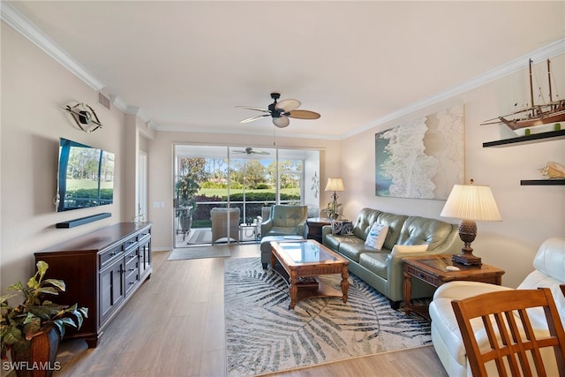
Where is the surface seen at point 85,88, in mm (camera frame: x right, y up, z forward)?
(-2307, 1166, 2889)

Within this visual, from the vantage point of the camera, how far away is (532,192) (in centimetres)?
241

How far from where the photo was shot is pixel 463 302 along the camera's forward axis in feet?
3.17

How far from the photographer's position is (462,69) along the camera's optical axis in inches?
106

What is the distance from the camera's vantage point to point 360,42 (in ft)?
7.20

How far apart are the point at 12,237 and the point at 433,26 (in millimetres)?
3672

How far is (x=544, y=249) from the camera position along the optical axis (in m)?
1.95

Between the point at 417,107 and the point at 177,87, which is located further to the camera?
the point at 417,107

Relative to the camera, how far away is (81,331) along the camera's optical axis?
2125 millimetres

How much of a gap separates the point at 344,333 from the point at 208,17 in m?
2.97

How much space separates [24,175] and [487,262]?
15.2 feet

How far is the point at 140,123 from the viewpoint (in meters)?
4.36

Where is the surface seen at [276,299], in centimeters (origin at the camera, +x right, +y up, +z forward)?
(-7, -138, 307)

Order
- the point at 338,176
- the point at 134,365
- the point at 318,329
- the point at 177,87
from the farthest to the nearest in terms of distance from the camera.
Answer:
the point at 338,176, the point at 177,87, the point at 318,329, the point at 134,365

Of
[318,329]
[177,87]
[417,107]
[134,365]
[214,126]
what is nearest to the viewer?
[134,365]

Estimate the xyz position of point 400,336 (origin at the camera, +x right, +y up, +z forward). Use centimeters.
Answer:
(111, -140, 232)

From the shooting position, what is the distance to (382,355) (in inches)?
81.8

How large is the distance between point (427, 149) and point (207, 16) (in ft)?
10.7

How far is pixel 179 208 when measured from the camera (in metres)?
5.61

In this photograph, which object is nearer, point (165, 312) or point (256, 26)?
point (256, 26)

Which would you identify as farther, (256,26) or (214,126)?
(214,126)

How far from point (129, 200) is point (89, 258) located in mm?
2114

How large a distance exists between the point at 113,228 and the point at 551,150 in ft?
16.0
